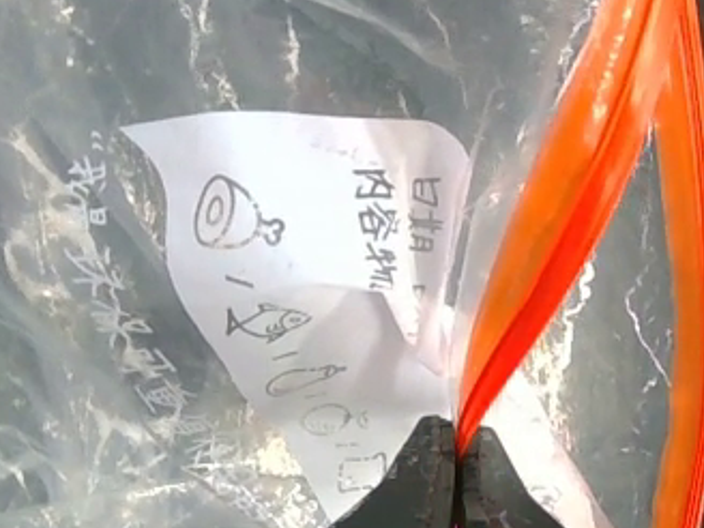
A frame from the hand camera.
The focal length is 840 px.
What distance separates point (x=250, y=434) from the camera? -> 0.268m
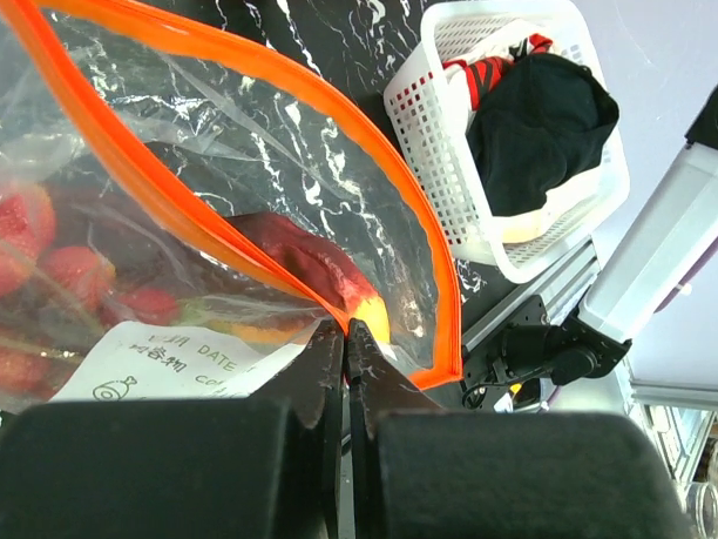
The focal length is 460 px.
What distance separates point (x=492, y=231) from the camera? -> 0.412m
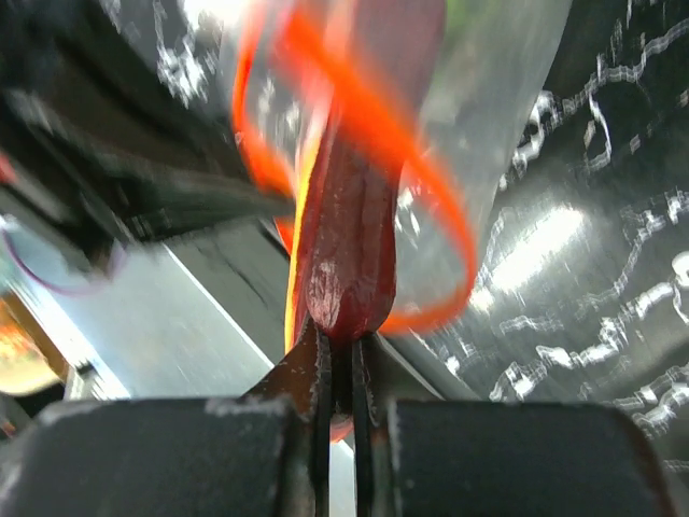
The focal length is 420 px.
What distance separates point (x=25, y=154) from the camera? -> 0.128m
